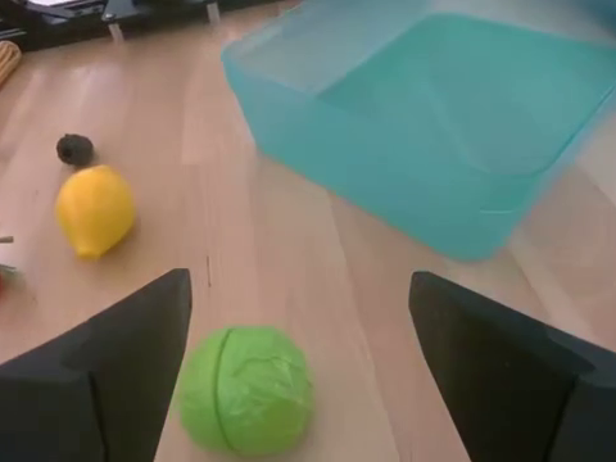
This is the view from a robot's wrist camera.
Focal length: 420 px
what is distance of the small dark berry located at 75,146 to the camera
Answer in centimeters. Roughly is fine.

30

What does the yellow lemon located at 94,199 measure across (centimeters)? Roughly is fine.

4

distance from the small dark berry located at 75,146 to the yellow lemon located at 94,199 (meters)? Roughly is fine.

0.09

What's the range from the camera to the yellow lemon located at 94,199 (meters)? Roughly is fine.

0.23

